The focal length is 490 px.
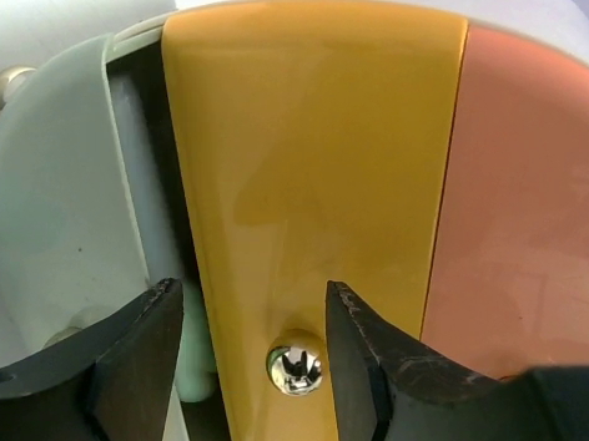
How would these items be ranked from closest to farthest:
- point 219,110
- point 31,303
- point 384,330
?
point 384,330 → point 219,110 → point 31,303

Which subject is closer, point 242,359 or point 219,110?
point 219,110

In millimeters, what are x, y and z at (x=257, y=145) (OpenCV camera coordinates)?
(-10, -21, 138)

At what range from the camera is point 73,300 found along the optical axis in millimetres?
166

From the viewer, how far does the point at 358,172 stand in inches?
5.21

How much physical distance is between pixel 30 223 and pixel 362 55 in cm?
11.3

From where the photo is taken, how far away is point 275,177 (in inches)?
5.58

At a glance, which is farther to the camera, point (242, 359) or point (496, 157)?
point (242, 359)

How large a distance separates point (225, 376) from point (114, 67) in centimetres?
13.3

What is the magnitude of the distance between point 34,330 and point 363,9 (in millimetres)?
167

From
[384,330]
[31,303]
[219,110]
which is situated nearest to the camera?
[384,330]

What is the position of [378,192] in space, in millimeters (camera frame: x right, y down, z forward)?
(23, -7, 134)

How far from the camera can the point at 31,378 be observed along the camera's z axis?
7.2cm

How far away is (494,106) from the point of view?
0.113m

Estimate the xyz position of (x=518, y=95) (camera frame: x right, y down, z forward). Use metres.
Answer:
(0.049, -0.028, 0.111)

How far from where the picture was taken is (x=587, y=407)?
3.3 cm

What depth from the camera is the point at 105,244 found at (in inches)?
5.70

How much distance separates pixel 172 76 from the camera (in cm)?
13.8

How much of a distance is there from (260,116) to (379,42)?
0.037m

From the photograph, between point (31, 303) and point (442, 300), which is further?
point (31, 303)

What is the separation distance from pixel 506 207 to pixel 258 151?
0.066 m

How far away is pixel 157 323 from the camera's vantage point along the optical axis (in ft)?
0.374

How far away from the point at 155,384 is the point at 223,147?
0.068m
